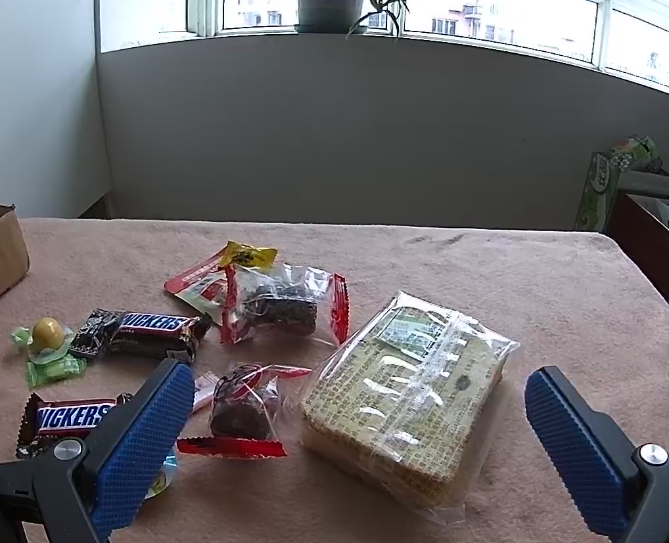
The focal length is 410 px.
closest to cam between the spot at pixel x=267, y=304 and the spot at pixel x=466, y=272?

spot at pixel x=267, y=304

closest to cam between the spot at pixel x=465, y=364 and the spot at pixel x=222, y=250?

spot at pixel x=465, y=364

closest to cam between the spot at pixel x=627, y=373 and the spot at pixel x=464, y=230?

spot at pixel x=627, y=373

